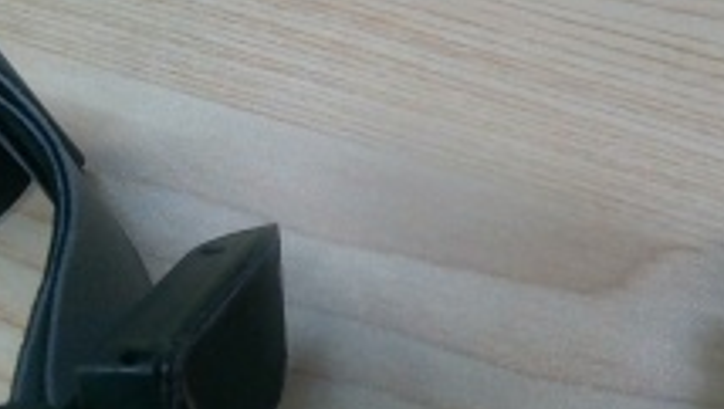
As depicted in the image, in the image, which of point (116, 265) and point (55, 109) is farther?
point (55, 109)

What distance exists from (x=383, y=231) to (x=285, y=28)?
49 mm

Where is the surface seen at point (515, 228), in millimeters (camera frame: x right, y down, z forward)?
(25, 4, 117)

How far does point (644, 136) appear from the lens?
123 millimetres

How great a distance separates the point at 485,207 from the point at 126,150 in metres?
0.063

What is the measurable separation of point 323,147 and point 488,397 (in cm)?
5.2

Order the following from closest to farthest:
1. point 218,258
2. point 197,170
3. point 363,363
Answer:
point 218,258 < point 363,363 < point 197,170

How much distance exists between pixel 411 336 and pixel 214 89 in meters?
0.060

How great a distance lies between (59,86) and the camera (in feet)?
0.468

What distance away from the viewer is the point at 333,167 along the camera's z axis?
12.7 centimetres

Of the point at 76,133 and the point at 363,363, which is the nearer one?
the point at 363,363

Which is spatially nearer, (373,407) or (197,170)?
(373,407)

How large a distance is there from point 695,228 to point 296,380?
0.219 ft

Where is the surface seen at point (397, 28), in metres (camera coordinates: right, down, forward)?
(0.007, -0.033, 0.142)

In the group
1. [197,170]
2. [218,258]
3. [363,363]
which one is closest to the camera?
[218,258]

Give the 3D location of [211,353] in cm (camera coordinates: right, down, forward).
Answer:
(-1.4, 1.5, 7.3)

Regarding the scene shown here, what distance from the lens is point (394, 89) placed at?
0.134m

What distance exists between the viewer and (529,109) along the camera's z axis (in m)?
0.129

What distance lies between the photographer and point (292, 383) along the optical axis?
4.22 inches

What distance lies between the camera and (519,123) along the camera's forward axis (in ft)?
0.418

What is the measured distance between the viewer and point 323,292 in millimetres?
114

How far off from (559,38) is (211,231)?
2.85 inches

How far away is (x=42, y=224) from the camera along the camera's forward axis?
0.416ft
